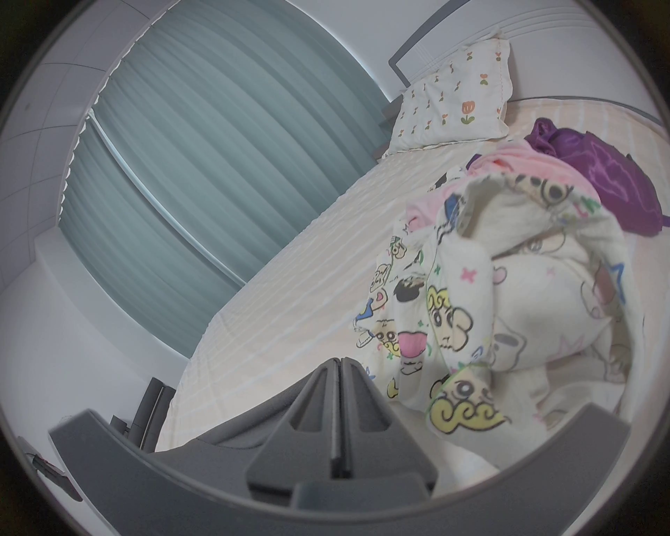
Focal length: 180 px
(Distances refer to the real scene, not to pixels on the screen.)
Measure the point at <349, 160> to the point at <354, 150>, straight line.
about 3.3 inches
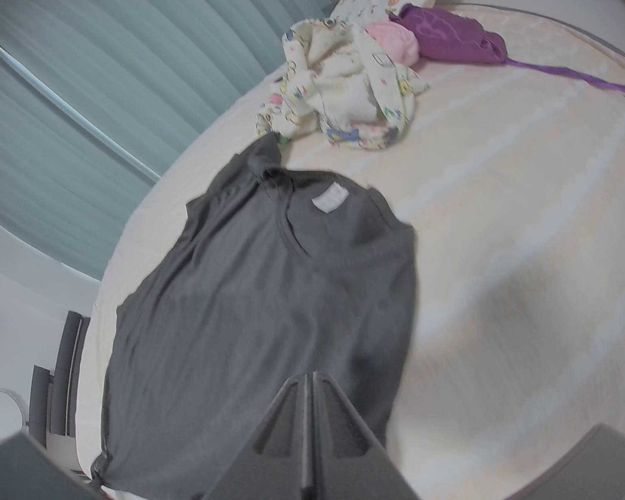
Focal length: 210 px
Measure the point at <319, 224> to the point at <147, 272>, straight line.
about 17.6 inches
